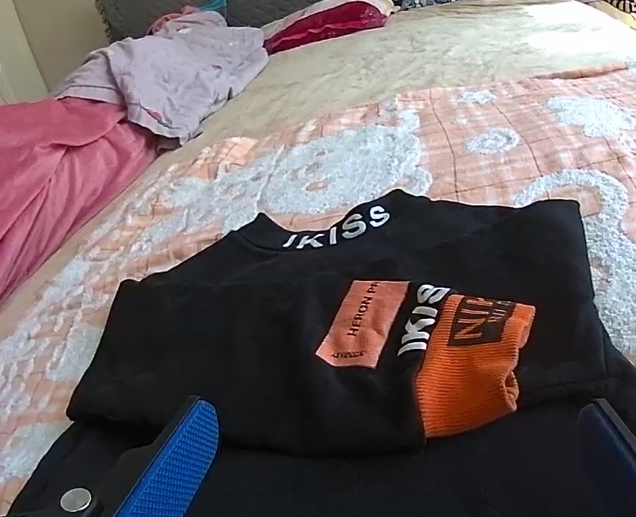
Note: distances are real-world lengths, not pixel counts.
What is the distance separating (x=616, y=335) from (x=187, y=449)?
0.770 ft

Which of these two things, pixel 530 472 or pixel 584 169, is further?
pixel 584 169

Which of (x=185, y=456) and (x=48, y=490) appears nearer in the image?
(x=185, y=456)

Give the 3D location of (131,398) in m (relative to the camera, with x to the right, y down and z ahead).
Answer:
(-0.127, 0.090, 0.279)

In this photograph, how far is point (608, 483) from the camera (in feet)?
0.254

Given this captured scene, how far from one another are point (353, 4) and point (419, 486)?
5.326 feet

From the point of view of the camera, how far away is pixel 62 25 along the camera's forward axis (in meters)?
2.223

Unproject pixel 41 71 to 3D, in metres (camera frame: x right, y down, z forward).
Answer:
(-1.849, -1.201, 2.412)

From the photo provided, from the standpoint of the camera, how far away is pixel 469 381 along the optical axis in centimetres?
21.2

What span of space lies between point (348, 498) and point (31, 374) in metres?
0.388

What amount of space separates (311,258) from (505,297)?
0.530 feet

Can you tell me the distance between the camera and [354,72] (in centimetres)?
94.2

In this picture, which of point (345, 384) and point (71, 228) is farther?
point (71, 228)

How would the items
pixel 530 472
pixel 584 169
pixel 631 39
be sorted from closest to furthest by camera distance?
pixel 530 472 < pixel 584 169 < pixel 631 39

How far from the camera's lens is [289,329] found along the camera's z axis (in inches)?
11.61

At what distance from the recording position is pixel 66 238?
0.734 m

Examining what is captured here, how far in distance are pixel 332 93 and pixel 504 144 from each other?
0.461 metres

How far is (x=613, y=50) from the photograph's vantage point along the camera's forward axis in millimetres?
635

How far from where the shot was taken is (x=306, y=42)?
151.8cm

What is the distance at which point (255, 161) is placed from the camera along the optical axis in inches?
25.07

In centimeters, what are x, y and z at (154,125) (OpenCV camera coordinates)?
(-34.5, -27.1, 88.1)

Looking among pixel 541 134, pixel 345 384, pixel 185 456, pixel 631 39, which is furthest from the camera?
pixel 631 39

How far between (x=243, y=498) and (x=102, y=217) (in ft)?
2.193
